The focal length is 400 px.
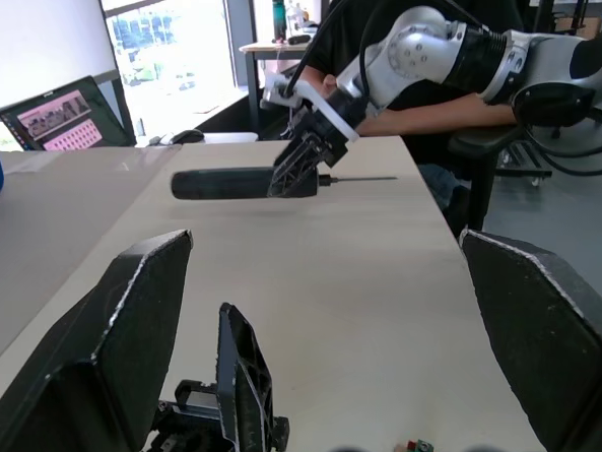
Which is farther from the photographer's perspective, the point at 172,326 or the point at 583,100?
the point at 583,100

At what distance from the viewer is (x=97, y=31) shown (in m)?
1.30

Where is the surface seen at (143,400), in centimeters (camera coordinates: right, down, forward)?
(-2.8, 3.2, 7.2)

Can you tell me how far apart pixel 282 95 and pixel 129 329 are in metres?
0.38

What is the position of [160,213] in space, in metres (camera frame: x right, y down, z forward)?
(-0.176, -0.016, 0.499)

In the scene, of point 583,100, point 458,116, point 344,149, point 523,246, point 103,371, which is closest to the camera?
point 103,371

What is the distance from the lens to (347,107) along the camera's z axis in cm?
41.1

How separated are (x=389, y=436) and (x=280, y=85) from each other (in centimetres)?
33.3

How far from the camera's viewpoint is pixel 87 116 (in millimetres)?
1056

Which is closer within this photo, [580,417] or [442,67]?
[580,417]

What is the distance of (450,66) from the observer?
1.212 feet

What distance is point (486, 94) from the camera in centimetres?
38.2

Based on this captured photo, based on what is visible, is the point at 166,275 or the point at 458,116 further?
the point at 458,116

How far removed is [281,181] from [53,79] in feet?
3.34

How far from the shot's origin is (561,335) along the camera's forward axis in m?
0.07

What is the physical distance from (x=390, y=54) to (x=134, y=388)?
38.7 cm

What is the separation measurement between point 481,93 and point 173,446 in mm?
386

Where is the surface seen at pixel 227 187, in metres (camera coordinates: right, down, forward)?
(-0.090, -0.048, 0.489)

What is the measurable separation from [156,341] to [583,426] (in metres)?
0.07

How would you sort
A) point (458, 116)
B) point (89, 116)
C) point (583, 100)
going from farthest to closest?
point (89, 116)
point (458, 116)
point (583, 100)

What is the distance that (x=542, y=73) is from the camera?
346 millimetres

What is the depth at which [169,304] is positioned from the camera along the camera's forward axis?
0.279ft

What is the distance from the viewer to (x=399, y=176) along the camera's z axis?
545mm
